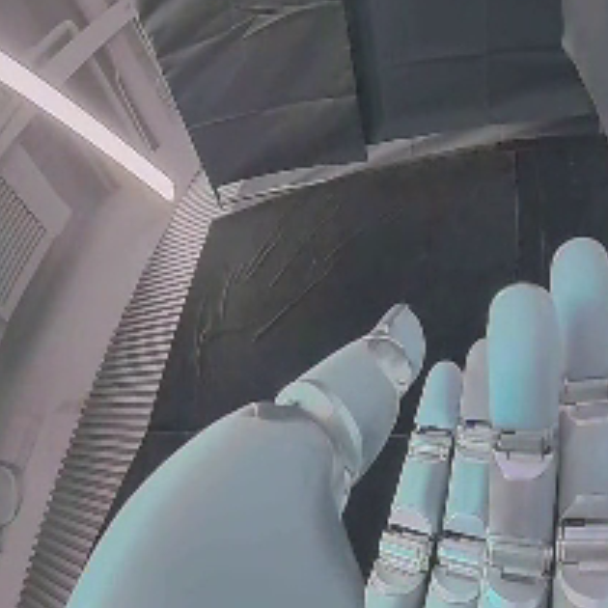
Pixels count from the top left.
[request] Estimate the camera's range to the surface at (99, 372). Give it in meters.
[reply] Approx. 1.66 meters
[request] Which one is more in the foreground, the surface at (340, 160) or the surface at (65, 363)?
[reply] The surface at (340, 160)
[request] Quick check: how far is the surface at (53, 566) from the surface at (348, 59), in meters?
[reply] Approx. 1.73 meters
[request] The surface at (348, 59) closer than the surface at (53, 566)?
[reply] Yes
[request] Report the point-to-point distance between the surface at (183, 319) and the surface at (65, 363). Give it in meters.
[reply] Approx. 0.89 meters
